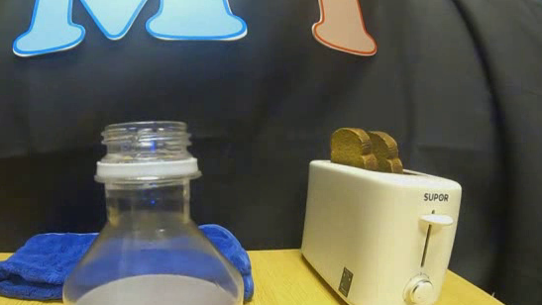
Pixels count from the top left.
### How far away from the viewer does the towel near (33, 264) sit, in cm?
roughly 25.5 cm

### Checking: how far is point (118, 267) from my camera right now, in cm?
roughly 6.9 cm

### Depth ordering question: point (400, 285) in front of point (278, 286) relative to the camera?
yep

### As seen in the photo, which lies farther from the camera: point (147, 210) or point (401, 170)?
point (401, 170)

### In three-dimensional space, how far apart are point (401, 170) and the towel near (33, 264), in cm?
roughly 44.8 cm

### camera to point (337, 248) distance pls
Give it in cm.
roughly 33.9 cm

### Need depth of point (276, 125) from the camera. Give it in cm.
roughly 47.8 cm

